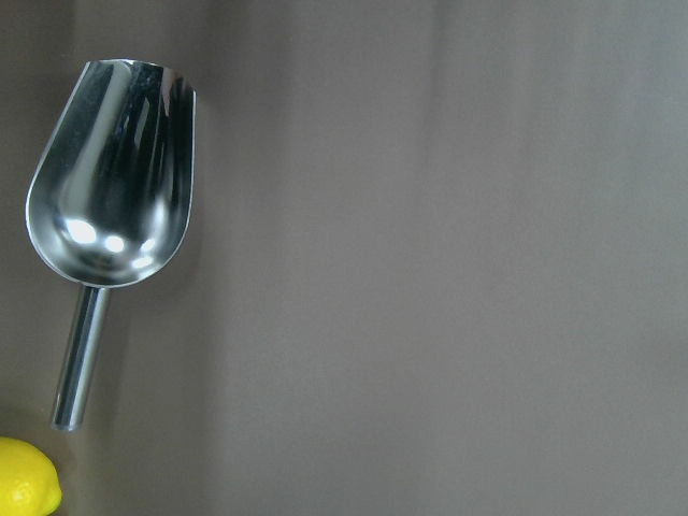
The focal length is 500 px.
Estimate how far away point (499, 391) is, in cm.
38.6
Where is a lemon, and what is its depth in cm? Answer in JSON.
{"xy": [29, 486], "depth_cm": 33.4}
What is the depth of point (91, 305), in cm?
31.2
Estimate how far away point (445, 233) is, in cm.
36.2
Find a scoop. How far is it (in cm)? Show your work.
Location: (109, 201)
Opposite edges: (26, 217), (162, 266)
Apparent size = √((162 - 26)² + (266 - 217)²) = 145 px
Real size ≈ 8.5 cm
Distance = focal length × real size / apparent size = 500 × 8.5 / 145 = 29.3 cm
